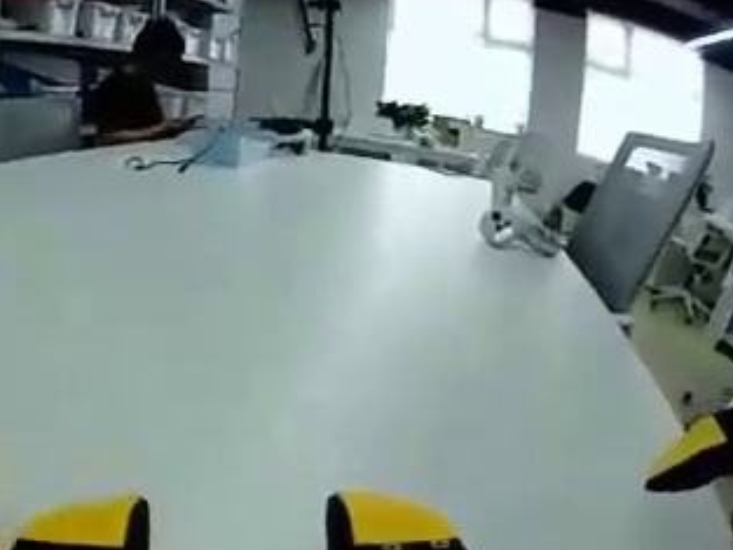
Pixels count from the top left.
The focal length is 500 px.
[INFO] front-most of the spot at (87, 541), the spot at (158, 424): The spot at (87, 541)
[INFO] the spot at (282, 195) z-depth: 84.2 centimetres
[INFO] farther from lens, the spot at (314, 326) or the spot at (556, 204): The spot at (556, 204)
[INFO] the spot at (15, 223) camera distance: 48.9 centimetres
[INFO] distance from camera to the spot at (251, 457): 21.9 centimetres
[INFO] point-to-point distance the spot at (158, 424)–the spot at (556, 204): 557.4 centimetres
